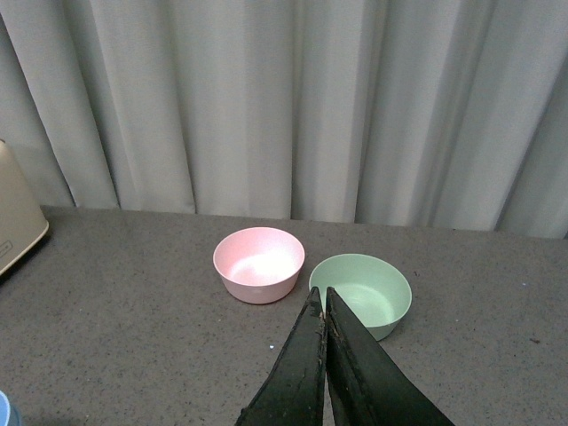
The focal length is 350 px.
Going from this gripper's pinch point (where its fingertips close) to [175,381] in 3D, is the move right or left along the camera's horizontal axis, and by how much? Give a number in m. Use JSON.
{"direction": "left", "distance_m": 0.120}

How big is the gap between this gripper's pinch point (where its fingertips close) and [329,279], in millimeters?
363

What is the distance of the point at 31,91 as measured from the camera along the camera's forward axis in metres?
0.503

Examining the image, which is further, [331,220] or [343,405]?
[331,220]

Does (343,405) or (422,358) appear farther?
(422,358)

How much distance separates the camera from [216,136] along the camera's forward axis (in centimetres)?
54.6

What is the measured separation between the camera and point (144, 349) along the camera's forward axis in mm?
394

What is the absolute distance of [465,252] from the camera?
21.33 inches

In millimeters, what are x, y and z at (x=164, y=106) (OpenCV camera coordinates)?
(-175, -161, 514)

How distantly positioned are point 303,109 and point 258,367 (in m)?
0.364

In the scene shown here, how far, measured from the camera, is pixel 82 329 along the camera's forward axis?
417 mm

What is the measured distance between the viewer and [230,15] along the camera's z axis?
1.443ft

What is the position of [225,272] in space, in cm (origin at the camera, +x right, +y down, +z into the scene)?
(-7.9, 7.4, 47.7)

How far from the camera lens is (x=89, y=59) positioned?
1.674ft

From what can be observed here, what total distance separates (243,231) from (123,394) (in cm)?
24.3

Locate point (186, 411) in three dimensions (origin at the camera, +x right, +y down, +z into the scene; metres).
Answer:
(-0.094, 0.186, 0.335)

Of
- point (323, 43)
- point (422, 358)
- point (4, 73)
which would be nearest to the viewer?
point (422, 358)

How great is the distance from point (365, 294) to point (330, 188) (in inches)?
7.70

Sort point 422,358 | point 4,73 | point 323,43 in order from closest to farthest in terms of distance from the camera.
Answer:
point 422,358 → point 323,43 → point 4,73

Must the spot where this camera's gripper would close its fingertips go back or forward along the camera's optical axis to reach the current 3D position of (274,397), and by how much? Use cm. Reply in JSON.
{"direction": "back", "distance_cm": 3.8}

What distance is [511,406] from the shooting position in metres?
0.340

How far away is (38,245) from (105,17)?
0.357 meters

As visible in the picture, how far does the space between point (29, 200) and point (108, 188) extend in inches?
4.98

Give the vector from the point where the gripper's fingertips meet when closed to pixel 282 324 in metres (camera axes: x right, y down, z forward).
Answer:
(-0.010, 0.106, 0.322)

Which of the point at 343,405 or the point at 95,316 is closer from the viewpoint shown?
the point at 343,405

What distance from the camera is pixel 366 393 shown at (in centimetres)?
6.3

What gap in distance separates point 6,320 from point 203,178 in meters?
0.328
